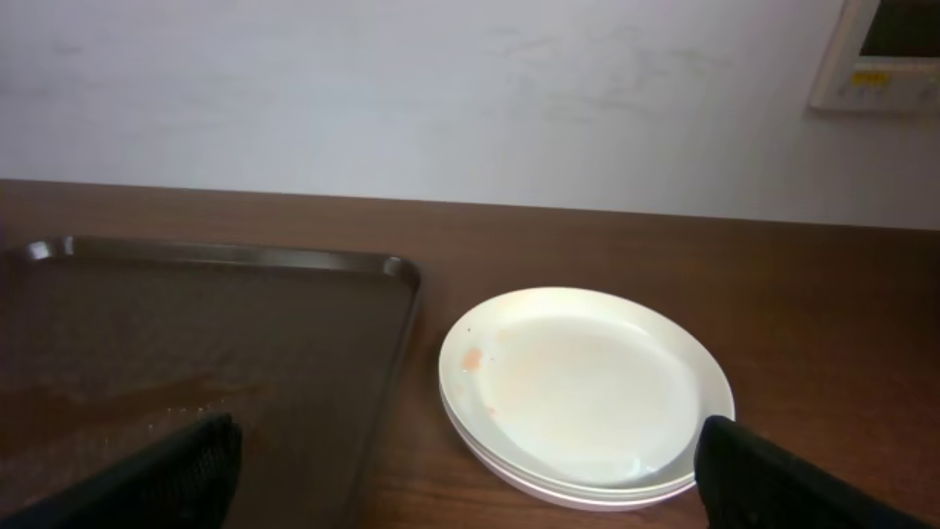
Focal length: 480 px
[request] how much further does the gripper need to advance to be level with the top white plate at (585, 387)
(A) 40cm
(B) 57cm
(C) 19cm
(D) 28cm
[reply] (C)
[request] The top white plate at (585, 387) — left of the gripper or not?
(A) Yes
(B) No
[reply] (B)
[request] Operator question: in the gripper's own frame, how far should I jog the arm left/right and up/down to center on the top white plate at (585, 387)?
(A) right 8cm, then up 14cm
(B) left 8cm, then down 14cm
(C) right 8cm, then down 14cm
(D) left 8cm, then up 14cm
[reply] (C)
